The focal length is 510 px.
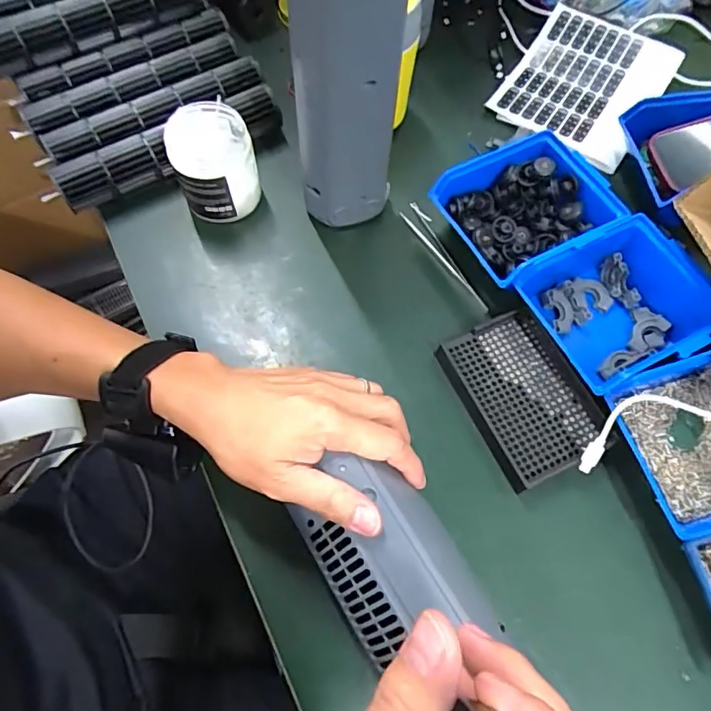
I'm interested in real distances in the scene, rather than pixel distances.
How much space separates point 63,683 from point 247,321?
0.298 meters

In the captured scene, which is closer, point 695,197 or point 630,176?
point 695,197

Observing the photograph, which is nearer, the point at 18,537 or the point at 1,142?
the point at 18,537

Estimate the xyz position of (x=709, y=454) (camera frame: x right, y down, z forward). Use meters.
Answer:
(0.279, 0.078, 0.399)

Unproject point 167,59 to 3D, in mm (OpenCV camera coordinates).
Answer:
(-202, -319, 545)

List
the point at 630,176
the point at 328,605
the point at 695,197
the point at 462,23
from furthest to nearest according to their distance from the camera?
the point at 462,23 > the point at 630,176 > the point at 695,197 > the point at 328,605

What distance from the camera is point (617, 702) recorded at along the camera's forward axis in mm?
352

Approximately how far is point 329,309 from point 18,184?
2.906 ft

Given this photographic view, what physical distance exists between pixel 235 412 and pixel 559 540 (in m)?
0.263

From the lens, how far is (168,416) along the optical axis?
1.085 ft

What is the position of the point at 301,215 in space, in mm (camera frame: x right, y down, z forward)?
(-55, -144, 521)

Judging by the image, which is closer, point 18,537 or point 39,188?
point 18,537

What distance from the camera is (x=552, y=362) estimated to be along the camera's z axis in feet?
1.438

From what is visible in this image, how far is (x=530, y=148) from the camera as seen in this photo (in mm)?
480

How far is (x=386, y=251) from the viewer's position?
1.644 feet

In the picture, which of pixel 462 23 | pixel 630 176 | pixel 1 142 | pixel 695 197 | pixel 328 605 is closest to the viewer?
pixel 328 605

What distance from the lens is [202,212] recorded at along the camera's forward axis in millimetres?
495

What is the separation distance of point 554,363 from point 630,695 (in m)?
0.246

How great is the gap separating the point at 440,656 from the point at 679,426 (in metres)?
0.345

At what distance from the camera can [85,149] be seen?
49.2 cm

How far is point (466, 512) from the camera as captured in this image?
39.8cm

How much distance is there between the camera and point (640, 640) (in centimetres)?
36.6

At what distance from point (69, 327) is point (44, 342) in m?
0.019
